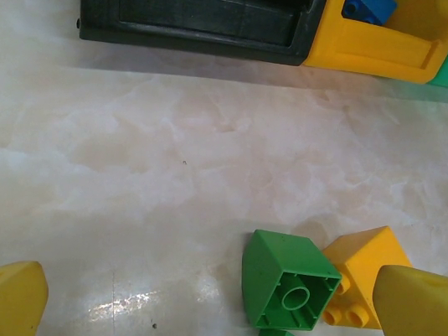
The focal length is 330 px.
(1) Which half of the photo, right or left, would you crop off to get rid of the yellow brick seen at (x=358, y=254)?
Solution: right
(2) If this image were shown on a transparent display and viewed from its back, is the yellow brick seen at (x=358, y=254) to the left or right of the green lego seen at (x=290, y=281)?
Solution: left
